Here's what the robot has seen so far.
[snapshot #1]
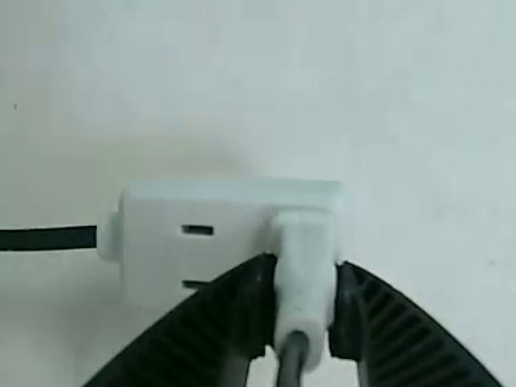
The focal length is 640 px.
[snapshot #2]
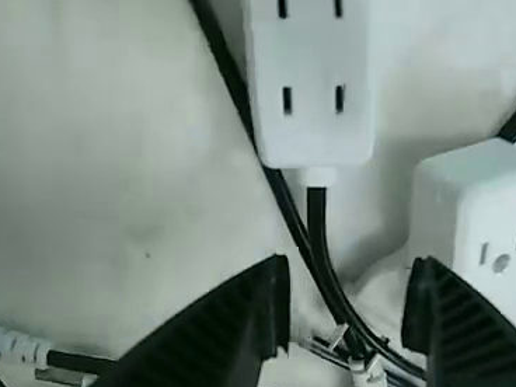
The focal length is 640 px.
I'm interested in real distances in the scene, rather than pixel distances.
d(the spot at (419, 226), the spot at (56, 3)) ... 112 mm
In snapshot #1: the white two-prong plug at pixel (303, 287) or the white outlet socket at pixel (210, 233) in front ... the white two-prong plug
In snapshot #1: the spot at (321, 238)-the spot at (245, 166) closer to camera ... the spot at (321, 238)
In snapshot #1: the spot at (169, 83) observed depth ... 209 mm
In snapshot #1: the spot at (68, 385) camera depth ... 195 mm
